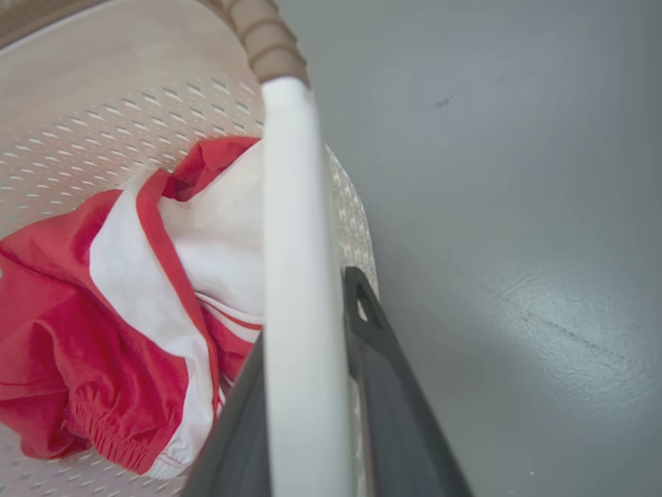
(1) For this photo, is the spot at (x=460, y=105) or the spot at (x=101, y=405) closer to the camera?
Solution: the spot at (x=101, y=405)
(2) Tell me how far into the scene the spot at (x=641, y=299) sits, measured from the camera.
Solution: 17.4 cm
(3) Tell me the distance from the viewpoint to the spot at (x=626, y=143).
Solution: 18.2 cm
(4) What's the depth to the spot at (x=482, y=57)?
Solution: 20.6 cm
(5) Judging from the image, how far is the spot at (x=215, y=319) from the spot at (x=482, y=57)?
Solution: 21.7 cm
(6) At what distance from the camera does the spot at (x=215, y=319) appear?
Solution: 19.4 cm
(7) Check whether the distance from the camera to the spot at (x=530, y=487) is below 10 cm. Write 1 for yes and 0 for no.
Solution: 0
